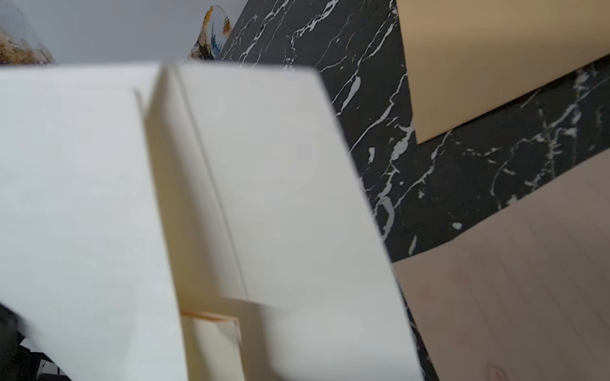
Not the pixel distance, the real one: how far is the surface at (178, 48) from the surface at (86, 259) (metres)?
The Euclidean distance from the surface at (178, 48) to the surface at (86, 259) measures 0.576 metres.
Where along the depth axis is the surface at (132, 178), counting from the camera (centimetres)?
From the lens, the surface at (132, 178) is about 5.8 centimetres away.
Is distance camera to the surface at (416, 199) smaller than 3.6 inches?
no
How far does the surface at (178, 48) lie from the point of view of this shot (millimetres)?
The estimated depth of the surface at (178, 48) from the camera is 568 millimetres.
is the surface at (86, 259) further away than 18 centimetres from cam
no
